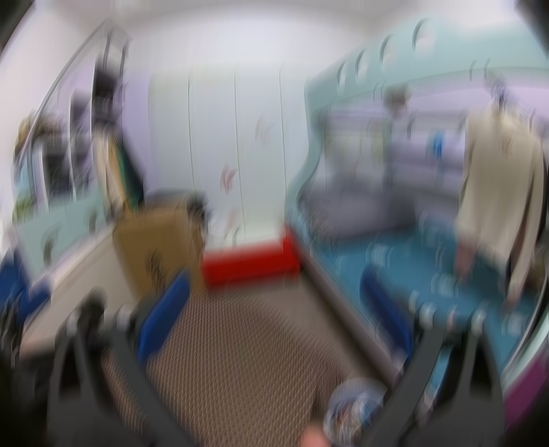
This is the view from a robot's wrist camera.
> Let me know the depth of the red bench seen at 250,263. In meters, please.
1.62 m
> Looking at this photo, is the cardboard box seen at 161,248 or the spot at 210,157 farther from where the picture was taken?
the spot at 210,157
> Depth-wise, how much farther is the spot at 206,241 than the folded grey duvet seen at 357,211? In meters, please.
0.24 m
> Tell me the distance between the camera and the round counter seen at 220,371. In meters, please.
0.33 m
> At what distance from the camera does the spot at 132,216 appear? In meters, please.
1.11 m
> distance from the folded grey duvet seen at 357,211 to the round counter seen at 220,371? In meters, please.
1.31 m
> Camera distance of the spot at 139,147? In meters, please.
1.43 m
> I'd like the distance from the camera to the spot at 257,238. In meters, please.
1.73 m
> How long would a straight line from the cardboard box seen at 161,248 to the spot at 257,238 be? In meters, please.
0.83 m
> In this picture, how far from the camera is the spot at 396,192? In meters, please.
1.47 m
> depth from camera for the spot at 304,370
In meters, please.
0.33 m
